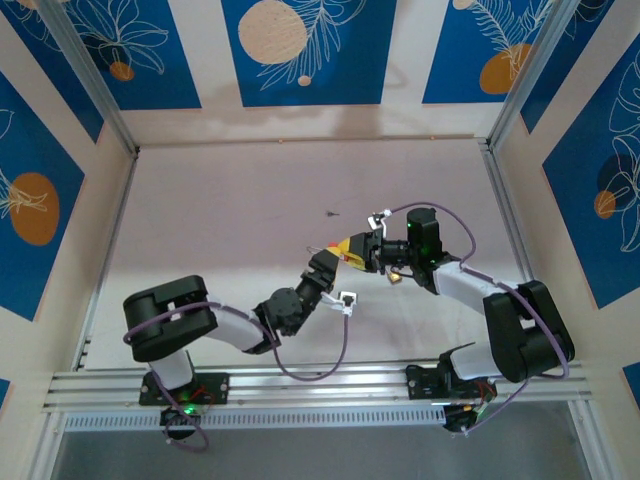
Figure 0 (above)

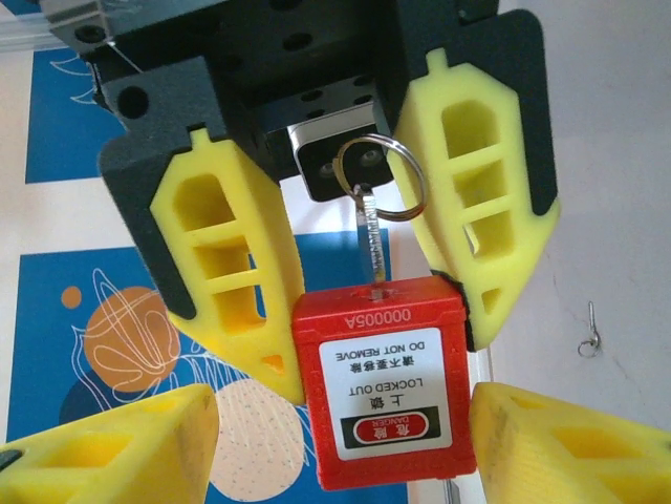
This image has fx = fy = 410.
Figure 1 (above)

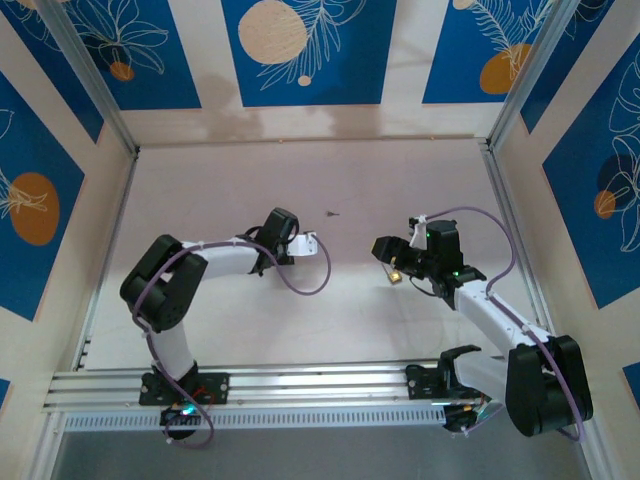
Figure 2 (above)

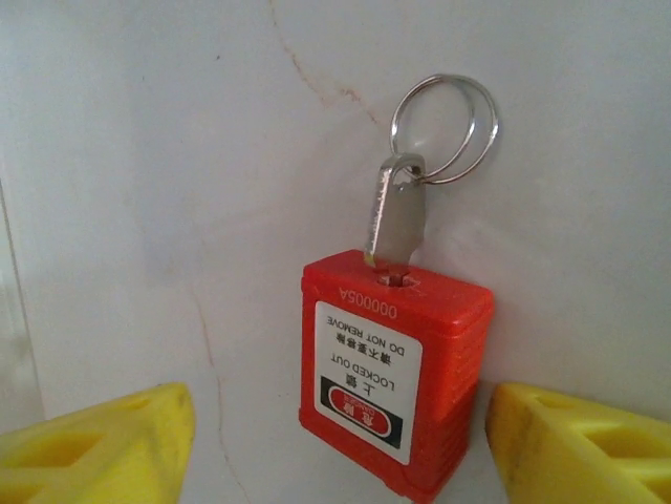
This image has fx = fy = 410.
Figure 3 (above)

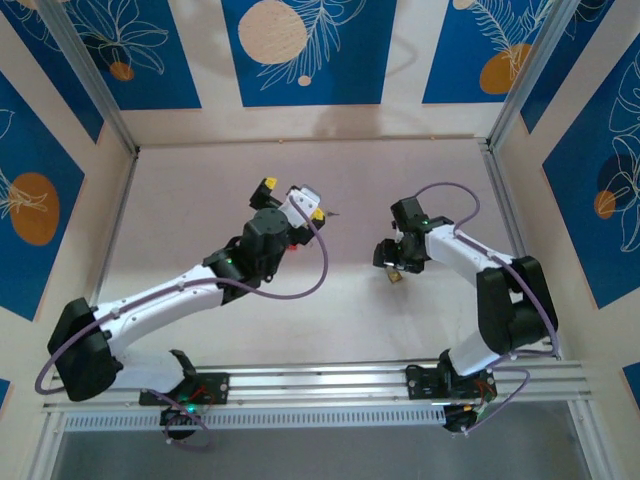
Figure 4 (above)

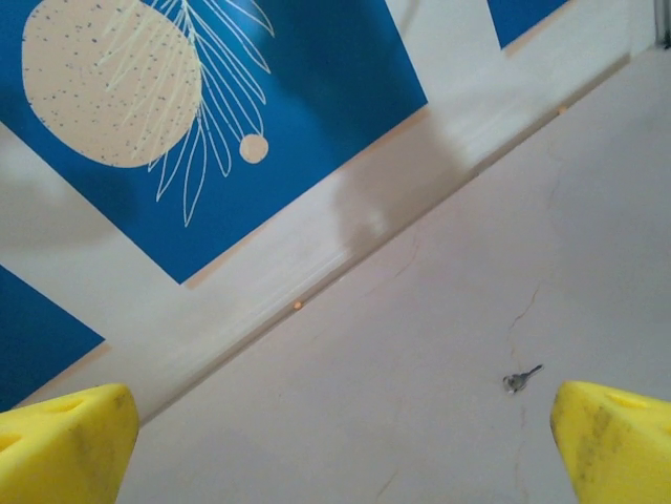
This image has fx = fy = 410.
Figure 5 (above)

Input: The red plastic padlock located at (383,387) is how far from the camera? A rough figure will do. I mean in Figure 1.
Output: Around 4in.
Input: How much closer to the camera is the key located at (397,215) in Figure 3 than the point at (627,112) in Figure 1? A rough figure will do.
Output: 6in.
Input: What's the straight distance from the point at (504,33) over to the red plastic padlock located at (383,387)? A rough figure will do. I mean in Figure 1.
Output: Around 3in.
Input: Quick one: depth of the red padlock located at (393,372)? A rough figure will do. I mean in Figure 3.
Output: Around 3in.
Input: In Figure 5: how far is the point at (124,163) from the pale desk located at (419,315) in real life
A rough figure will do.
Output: Around 15in.
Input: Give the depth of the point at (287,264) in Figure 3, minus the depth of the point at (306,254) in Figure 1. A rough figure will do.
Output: -20in.
